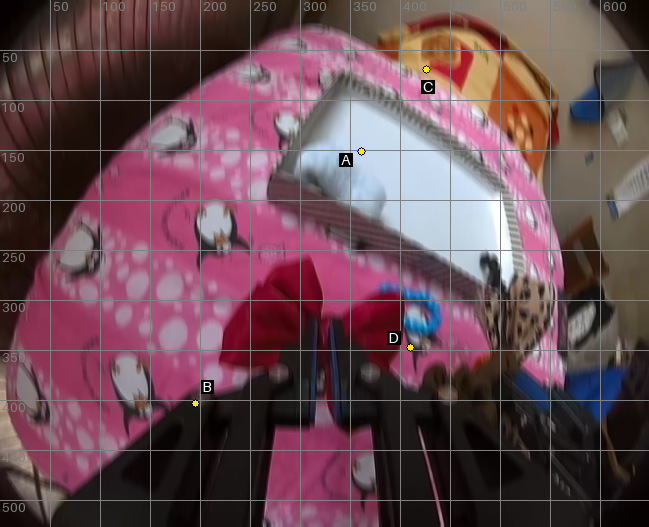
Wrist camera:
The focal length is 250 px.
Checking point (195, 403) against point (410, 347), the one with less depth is point (195, 403).
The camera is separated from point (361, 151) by 264 millimeters.
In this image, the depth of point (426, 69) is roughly 402 millimeters.
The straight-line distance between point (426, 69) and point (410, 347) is 565 millimeters.
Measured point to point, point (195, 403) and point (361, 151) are 277 millimeters apart.
